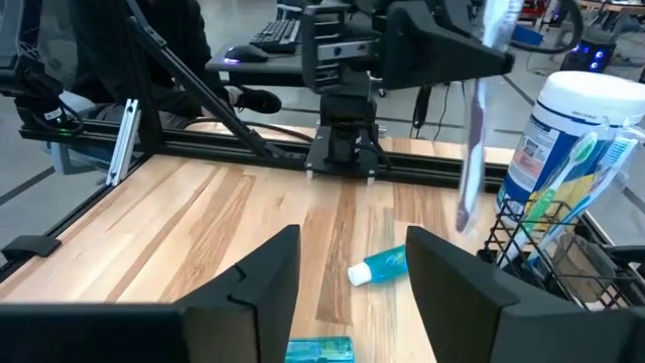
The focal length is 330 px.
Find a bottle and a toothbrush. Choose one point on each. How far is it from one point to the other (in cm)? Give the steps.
Bottle: pixel (384, 266), depth ≈ 39.4 cm
Toothbrush: pixel (583, 147), depth ≈ 32.5 cm
Difference across the image ≈ 23.1 cm
Depth difference = 39.4 - 32.5 = 6.9 cm
Total distance = √(difference across the image² + depth difference²) = √(23.1² + 6.9²) = 24.1 cm
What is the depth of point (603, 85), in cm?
38.1
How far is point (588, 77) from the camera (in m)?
0.40
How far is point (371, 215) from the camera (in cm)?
50.2
